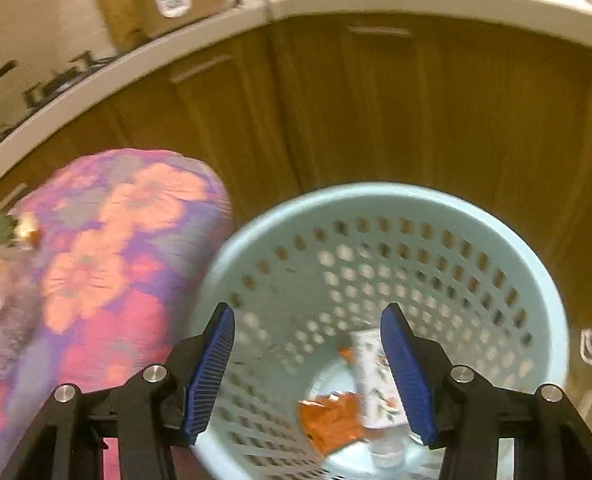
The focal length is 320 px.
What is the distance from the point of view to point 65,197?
342 mm

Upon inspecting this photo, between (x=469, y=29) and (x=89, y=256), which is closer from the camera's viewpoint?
(x=89, y=256)

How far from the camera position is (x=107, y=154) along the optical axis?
1.268ft

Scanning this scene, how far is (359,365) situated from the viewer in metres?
0.33

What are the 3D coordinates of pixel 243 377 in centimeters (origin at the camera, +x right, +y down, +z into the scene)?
(-4.7, 12.1, 26.5)

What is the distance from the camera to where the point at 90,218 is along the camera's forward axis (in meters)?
0.28

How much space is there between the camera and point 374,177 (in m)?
0.80

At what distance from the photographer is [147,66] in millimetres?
514

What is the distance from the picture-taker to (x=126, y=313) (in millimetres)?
178

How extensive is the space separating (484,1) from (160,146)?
655mm

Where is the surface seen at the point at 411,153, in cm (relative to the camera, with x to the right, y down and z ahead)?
(25.0, -18.8, 65.3)

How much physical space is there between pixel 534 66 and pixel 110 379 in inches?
23.07

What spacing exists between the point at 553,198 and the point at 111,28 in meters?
1.30

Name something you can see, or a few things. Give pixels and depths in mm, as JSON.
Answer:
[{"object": "light-blue basket", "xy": [510, 255], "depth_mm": 207}, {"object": "orange wrapper", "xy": [330, 420], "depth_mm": 350}]

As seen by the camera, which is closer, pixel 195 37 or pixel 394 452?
pixel 394 452

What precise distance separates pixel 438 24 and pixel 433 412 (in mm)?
554

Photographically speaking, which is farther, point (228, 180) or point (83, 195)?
point (228, 180)

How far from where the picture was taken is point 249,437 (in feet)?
0.67
